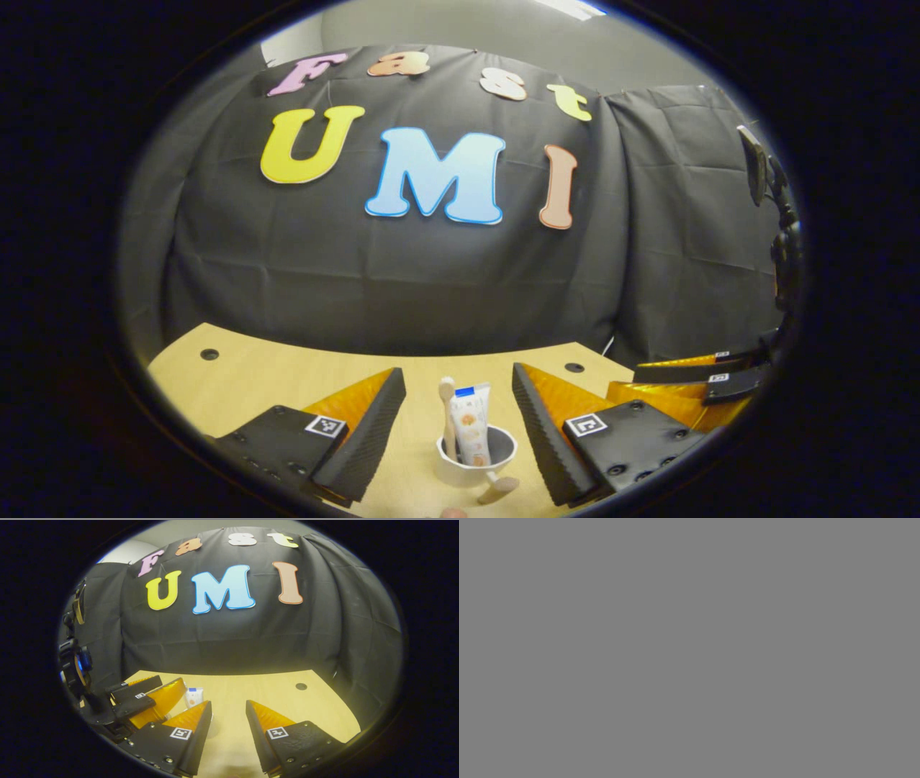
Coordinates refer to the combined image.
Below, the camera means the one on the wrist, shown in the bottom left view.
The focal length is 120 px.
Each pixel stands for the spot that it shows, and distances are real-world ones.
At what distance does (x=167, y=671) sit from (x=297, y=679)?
84.1 cm

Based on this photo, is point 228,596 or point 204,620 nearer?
point 228,596

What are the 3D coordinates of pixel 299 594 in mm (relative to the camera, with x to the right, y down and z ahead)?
(361, -331, 460)

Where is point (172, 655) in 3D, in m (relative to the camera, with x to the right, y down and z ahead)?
(-0.386, 0.050, 0.721)

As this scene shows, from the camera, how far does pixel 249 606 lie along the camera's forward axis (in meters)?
0.541

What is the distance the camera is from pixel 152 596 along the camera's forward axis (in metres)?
0.627

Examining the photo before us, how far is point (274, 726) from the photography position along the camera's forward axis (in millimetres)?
72

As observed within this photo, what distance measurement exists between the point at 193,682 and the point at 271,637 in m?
0.471

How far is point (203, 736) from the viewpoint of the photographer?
0.075 m

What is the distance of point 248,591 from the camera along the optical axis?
1.695 feet

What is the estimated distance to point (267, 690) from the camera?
1.407ft

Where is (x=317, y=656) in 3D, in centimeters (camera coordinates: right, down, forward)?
(52.1, 4.6, 54.1)

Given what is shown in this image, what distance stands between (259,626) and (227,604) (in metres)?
0.212

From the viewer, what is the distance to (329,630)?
18.69 inches

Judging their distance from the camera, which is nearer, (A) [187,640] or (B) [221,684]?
(B) [221,684]

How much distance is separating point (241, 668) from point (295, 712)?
424mm

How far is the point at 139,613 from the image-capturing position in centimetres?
66.5

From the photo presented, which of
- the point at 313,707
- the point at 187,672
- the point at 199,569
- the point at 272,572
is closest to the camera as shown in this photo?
the point at 313,707

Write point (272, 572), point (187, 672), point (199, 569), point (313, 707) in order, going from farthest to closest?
1. point (187, 672)
2. point (199, 569)
3. point (272, 572)
4. point (313, 707)

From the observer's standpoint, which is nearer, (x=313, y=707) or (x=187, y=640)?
(x=313, y=707)

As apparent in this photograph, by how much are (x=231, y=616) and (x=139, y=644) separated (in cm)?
76.4

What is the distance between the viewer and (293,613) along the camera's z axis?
51.0cm

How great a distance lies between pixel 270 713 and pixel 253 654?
1.755 feet
